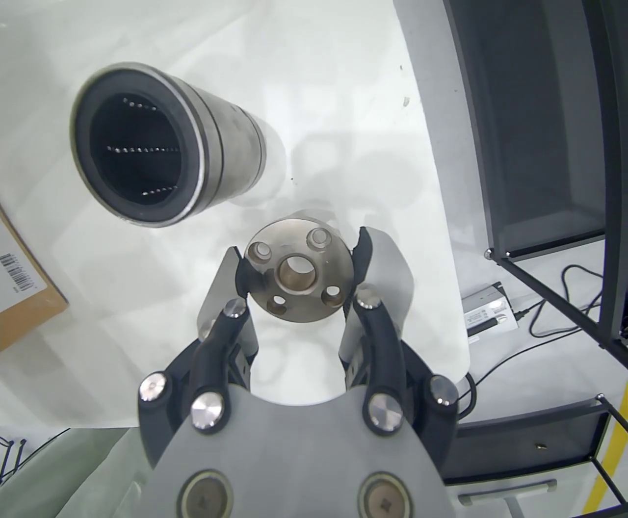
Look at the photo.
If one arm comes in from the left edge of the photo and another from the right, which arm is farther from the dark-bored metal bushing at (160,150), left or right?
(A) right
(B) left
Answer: A
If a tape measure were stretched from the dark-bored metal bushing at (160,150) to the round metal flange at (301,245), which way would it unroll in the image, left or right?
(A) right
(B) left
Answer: A
